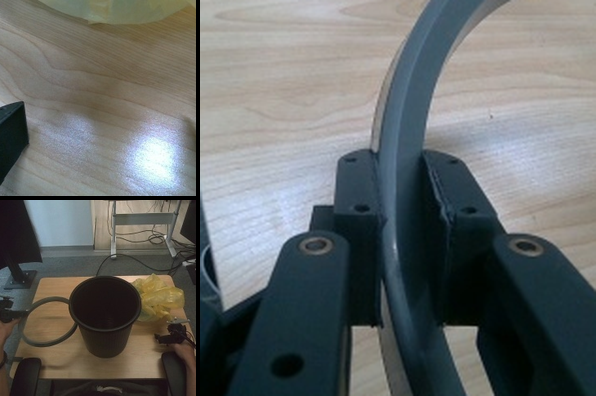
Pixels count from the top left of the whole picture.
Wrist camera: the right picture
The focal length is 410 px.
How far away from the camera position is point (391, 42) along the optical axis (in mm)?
263

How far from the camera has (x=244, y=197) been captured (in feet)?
0.670

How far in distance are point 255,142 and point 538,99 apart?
192mm

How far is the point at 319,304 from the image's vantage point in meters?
0.062

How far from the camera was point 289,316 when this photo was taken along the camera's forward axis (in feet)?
0.194

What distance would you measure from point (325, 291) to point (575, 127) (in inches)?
10.71

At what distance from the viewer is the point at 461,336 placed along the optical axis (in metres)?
0.220

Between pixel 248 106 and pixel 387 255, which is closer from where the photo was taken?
pixel 387 255

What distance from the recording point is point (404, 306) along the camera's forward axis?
0.292 ft

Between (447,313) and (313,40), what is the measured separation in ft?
0.683

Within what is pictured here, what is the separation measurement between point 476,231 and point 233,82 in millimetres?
189

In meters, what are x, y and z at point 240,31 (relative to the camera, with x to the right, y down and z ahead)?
(-0.092, -0.097, 0.232)

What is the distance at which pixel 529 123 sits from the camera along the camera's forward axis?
0.915ft

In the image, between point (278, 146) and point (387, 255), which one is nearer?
point (387, 255)

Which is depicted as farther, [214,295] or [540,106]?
[214,295]

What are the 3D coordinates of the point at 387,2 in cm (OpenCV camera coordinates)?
(-0.7, -13.1, 27.3)

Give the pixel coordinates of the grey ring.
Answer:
(406,161)

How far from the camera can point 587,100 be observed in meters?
0.303
